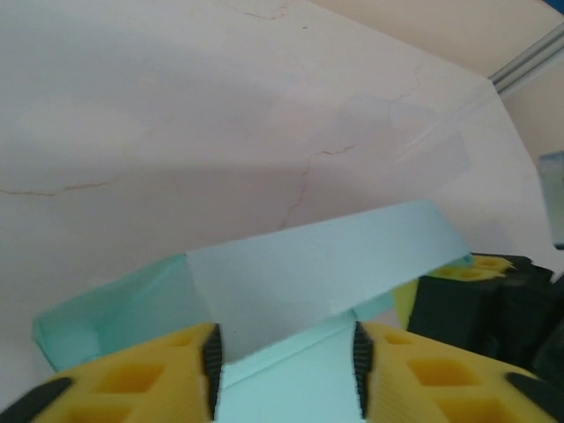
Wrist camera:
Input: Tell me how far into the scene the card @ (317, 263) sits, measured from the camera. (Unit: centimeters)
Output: 13.5 centimetres
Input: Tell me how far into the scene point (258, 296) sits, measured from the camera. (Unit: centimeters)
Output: 11.5 centimetres
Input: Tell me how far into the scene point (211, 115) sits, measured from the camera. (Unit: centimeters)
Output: 27.6 centimetres
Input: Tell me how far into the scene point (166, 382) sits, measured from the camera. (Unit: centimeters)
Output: 6.2 centimetres
